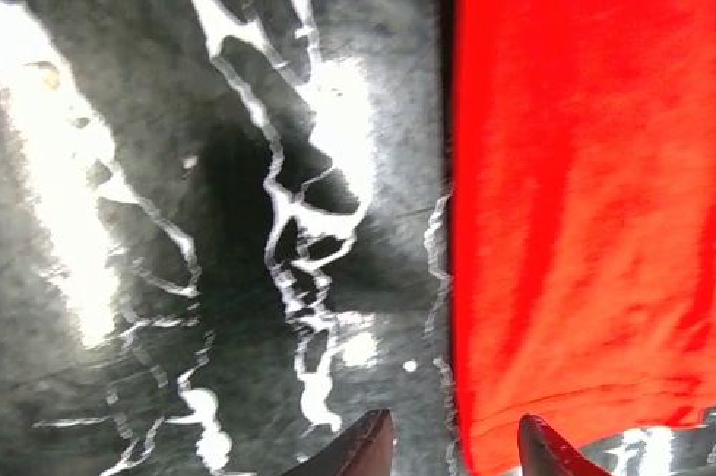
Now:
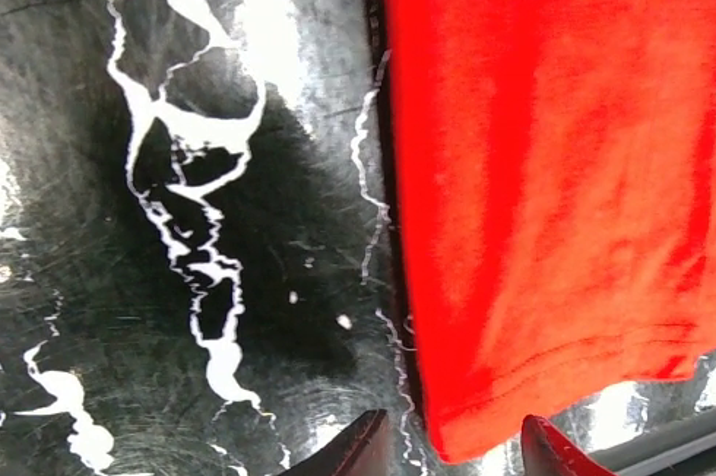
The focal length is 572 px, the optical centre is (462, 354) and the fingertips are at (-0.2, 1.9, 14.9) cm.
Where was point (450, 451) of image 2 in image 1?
[479, 469]
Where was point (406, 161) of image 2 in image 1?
[459, 238]
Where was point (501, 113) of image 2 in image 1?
[539, 203]
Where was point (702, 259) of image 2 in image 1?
[707, 324]
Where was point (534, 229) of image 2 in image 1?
[561, 292]
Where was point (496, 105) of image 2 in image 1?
[535, 197]
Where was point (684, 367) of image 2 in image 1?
[691, 417]
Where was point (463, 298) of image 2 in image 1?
[499, 342]
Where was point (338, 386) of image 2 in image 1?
[400, 417]
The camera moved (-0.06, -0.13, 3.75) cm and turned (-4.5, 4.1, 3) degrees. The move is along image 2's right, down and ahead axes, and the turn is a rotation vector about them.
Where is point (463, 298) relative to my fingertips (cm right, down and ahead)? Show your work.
Match in image 1: (499, 342)
Lens distortion: small
Without the rotation = (499, 342) rotated by (4.5, -4.1, -3) degrees = (456, 296)
Shift in x = 456 - 463 = -7 px, too small to triangulate
Depth by eye: about 15.6 cm
Right of the camera = (x - centre x) * depth / focal length = (463 - 462) * 15.6 / 572 = 0.0 cm
Down from the camera = (y - centre y) * depth / focal length = (298 - 354) * 15.6 / 572 = -1.5 cm
From the fingertips = (right, down, depth) - fingertips = (0.0, -1.5, 15.6) - (-0.2, 1.9, 14.9) = (0.2, -3.4, 0.7) cm
Between the fingers? no
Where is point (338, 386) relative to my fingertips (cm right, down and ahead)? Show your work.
Match in image 1: (400, 417)
Lens distortion: small
Without the rotation = (400, 417) rotated by (4.5, -4.1, -3) degrees = (361, 376)
Shift in x = 361 - 338 = 23 px
Pixels from centre = 361 - 462 = -101 px
Depth = (focal length * move right - pixels from centre * move ahead) / shift = (572 * (-0.06) - (-101) * 3.75) / 23 = (-34.32 - (-378.75)) / 23 = 344.43 / 23 = 15.0 cm
Right of the camera = (x - centre x) * depth / focal length = (338 - 462) * 15.0 / 572 = -3.3 cm
Down from the camera = (y - centre y) * depth / focal length = (386 - 354) * 15.0 / 572 = 0.8 cm
From the fingertips = (right, down, depth) - fingertips = (-3.3, 0.8, 15.0) - (-0.2, 1.9, 14.9) = (-3.1, -1.1, 0.1) cm
Between the fingers? maybe
